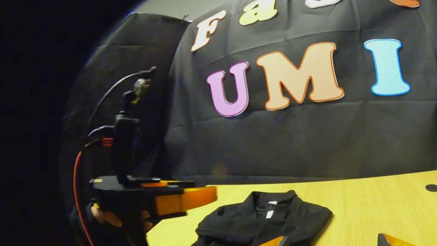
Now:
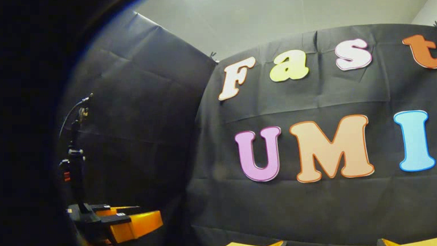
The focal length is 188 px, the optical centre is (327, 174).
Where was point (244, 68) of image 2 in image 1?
[215, 20]
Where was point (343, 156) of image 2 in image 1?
[310, 80]
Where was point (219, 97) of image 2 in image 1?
[192, 48]
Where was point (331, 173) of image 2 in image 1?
[299, 99]
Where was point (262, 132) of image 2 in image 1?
[232, 69]
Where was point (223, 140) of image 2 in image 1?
[196, 84]
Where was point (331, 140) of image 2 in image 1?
[297, 67]
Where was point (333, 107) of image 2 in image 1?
[300, 38]
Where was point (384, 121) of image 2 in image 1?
[354, 48]
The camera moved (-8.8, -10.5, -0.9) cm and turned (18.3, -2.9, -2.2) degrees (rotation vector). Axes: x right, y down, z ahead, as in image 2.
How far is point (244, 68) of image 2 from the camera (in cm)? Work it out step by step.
Same point in image 1: (215, 20)
Lens distortion: too large to triangulate
Depth by eye: about 91.4 cm
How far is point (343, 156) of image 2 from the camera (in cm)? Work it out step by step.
Same point in image 1: (310, 80)
Lens distortion: too large to triangulate
Depth by eye: about 83.6 cm
